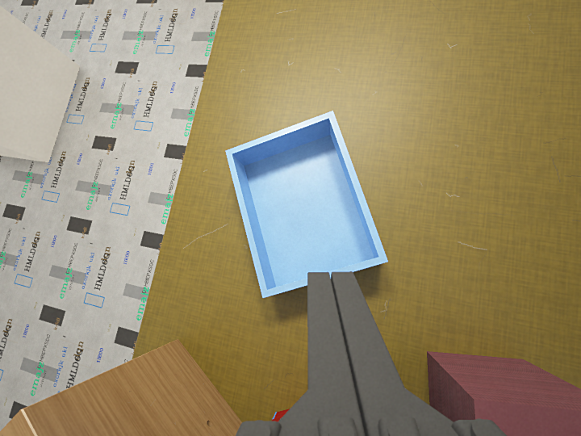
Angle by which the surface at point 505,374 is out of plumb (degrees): 0
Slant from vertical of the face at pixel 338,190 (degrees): 90
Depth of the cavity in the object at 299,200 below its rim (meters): 0.027
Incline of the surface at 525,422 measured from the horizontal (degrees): 0
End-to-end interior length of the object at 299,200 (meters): 0.107
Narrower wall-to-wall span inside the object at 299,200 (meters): 0.079
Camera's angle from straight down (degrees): 15
